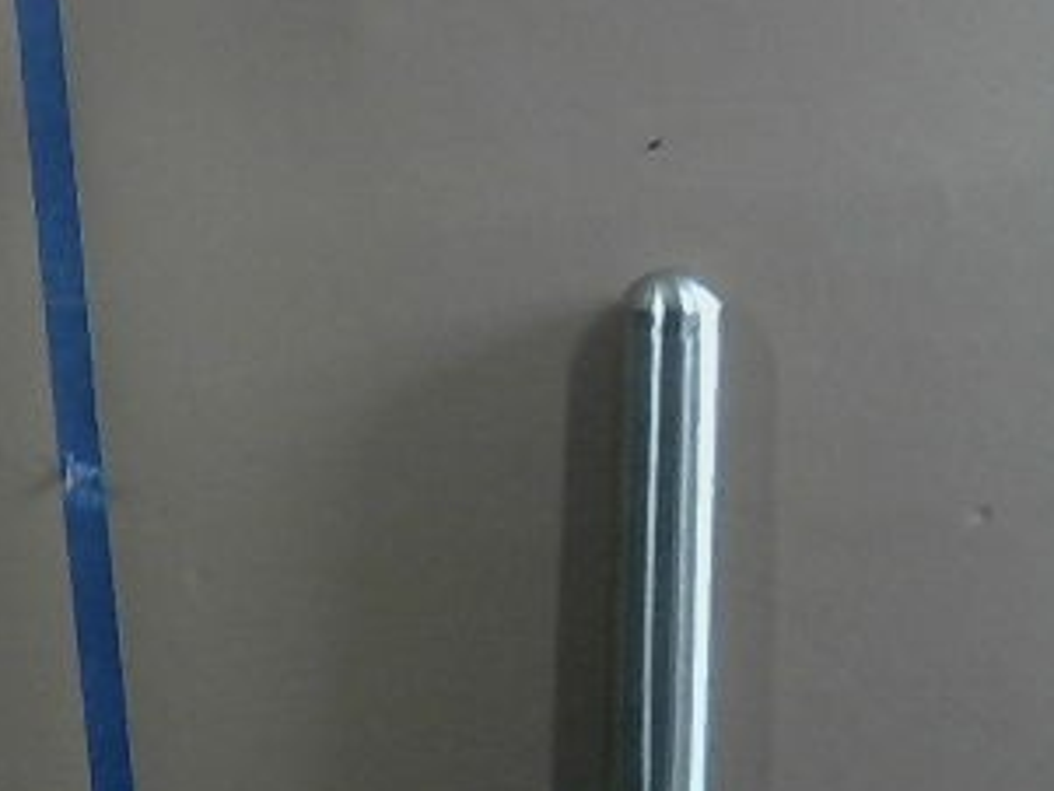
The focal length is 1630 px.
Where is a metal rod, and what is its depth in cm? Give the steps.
Position in the image: (660, 736)
Endpoints: (617, 663), (712, 667)
Span in pixels = √((712 - 617)² + (667 - 663)²) = 95 px
Actual span ≈ 2.2 cm
Depth = focal length · actual span / span in pixels = 1630 · 2.2 / 95 = 37.7 cm
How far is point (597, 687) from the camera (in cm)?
37.5
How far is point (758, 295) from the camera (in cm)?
37.2
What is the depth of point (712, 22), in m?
0.369
